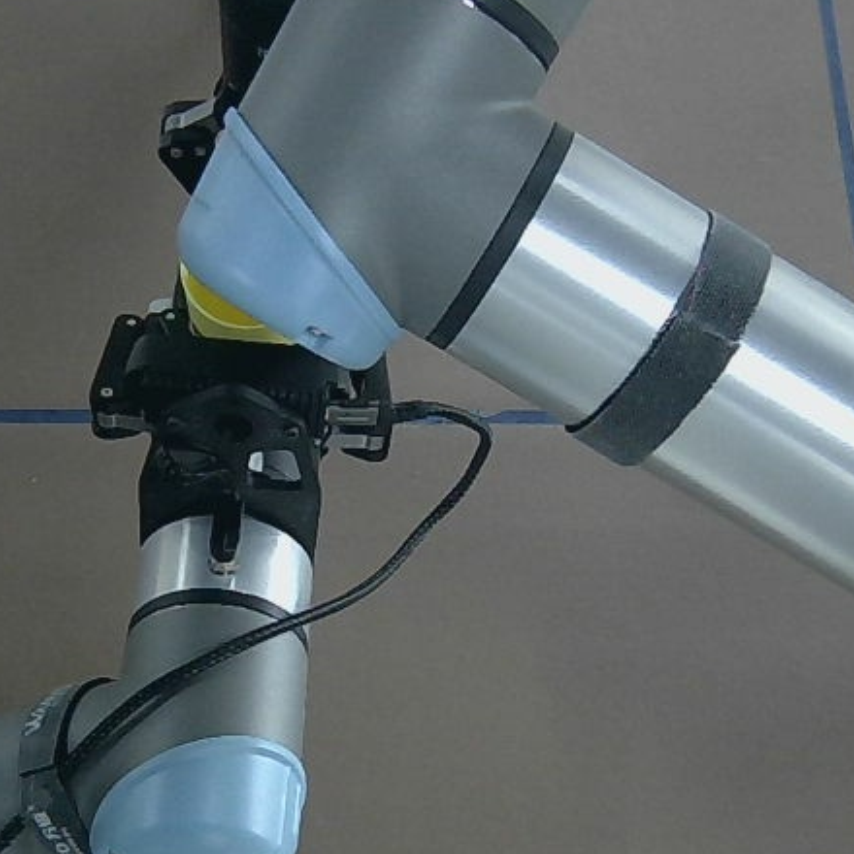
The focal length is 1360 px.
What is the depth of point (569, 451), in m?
0.893
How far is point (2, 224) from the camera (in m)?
0.948
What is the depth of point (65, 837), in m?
0.520
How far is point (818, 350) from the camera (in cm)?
39.0
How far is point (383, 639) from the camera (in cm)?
85.0
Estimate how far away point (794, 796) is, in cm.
81.5
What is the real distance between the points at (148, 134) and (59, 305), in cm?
15.2
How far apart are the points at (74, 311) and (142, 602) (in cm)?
43.1
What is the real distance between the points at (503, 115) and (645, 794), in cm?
52.3
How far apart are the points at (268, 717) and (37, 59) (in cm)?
68.2
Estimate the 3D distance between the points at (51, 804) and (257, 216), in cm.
24.4
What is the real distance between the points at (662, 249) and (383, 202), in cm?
8.1
